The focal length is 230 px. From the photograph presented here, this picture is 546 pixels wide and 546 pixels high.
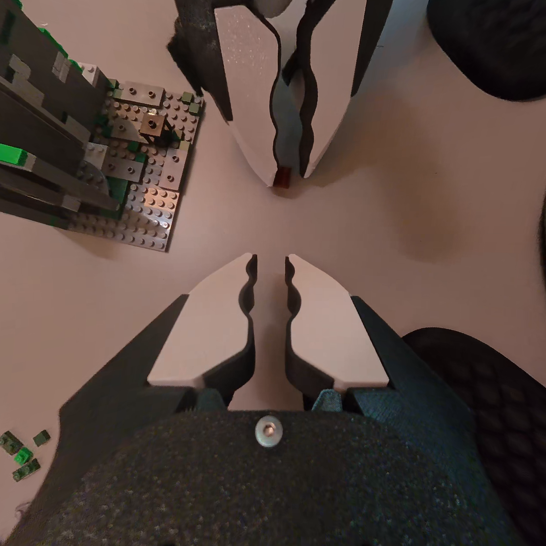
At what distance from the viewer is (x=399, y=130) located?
0.594ft

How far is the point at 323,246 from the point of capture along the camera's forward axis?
0.18 metres

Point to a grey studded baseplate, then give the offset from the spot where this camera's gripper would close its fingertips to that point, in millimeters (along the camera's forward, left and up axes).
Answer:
[153,218], offset (35, 92, 33)

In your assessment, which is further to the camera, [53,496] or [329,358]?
[329,358]

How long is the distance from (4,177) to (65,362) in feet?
0.43

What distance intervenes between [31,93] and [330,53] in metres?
0.18

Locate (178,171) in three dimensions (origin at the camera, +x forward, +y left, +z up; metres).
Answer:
(0.179, 0.074, 0.079)

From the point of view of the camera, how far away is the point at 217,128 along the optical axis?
0.19m

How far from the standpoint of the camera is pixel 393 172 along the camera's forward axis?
179mm

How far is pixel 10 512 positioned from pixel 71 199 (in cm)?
23.3

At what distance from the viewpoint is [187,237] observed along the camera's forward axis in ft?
0.59

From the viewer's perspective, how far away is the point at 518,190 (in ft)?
0.57

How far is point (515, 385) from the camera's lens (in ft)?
0.48

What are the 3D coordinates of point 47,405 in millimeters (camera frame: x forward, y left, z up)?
(172, 170, -100)

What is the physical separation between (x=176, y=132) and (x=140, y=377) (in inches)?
7.39

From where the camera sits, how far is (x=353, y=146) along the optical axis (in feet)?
0.60

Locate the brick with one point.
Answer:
(282,177)

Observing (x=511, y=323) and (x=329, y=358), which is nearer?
(x=329, y=358)

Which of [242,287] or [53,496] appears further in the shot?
[242,287]
